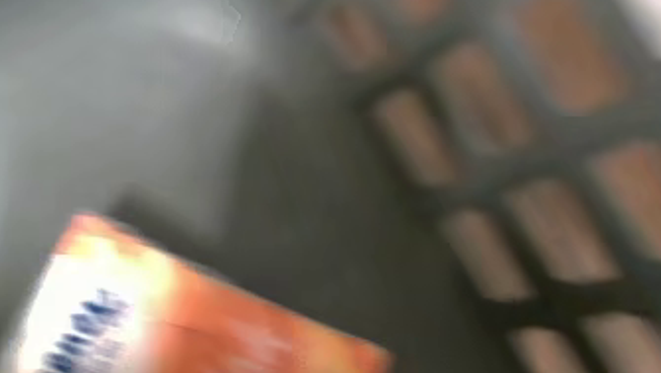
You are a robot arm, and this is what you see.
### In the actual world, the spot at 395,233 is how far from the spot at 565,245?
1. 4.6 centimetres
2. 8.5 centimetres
1

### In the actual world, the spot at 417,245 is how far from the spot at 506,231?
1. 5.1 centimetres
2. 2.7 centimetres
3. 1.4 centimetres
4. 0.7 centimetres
2

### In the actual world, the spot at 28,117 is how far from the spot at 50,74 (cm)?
1.3 centimetres

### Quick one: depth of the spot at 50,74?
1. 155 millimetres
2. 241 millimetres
1

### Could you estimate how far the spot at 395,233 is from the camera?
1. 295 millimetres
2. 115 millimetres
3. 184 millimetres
3

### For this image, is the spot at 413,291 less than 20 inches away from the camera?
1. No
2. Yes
2

